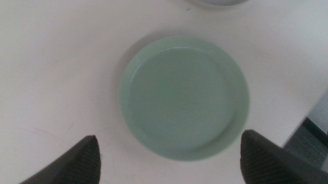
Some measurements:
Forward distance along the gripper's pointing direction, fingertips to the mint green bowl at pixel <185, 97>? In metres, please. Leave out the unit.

0.231

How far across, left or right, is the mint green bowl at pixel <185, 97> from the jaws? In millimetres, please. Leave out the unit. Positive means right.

29

